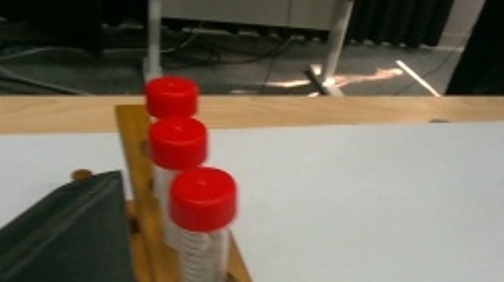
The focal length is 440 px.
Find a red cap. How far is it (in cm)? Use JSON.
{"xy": [202, 206], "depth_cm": 12.7}
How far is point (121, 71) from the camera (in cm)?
170.7
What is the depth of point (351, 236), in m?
0.32
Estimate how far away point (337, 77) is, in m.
2.05
